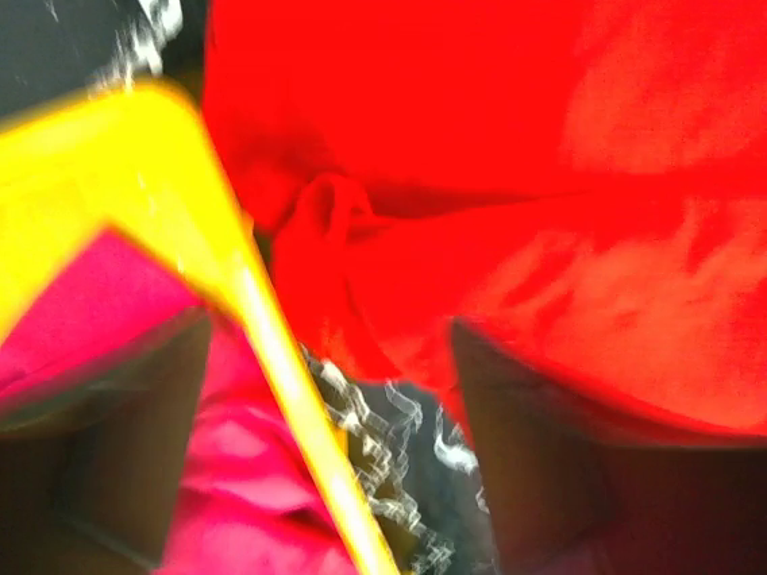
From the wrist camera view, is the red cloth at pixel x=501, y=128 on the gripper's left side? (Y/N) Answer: N
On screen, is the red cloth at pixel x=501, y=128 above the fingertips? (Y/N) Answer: Y.
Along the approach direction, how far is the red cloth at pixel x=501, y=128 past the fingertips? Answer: The forward distance from the fingertips along the gripper's pointing direction to the red cloth at pixel x=501, y=128 is 11 centimeters.
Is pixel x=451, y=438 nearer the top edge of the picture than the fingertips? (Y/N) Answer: N.
